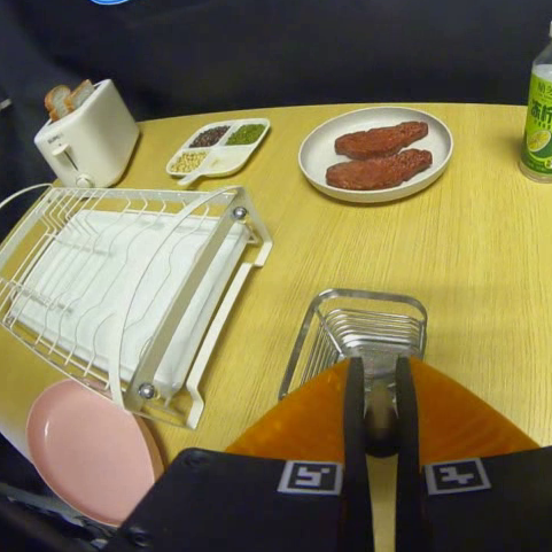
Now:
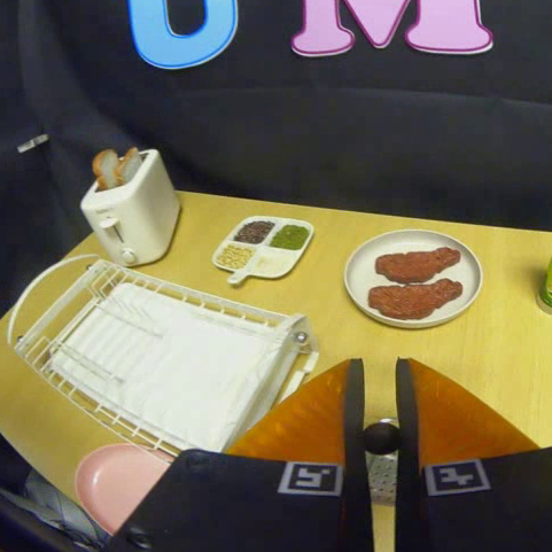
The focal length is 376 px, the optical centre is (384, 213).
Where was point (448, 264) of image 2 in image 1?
[414, 137]
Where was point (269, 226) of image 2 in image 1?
[224, 129]
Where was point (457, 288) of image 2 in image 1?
[425, 157]
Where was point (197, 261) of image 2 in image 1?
[153, 174]
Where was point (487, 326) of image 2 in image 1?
[464, 197]
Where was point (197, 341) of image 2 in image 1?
[145, 249]
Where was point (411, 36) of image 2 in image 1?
out of view
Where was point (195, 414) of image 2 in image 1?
[139, 328]
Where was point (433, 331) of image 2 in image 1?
[402, 204]
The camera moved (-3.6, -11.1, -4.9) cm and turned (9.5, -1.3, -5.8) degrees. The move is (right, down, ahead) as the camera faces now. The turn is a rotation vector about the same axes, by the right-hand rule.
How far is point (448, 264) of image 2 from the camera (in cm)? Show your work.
Match in image 1: (414, 137)
Lens distortion: too large to triangulate
Depth by eye: about 53.9 cm
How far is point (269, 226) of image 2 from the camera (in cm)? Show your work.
Match in image 1: (224, 129)
Lens distortion: too large to triangulate
Depth by eye: about 65.1 cm
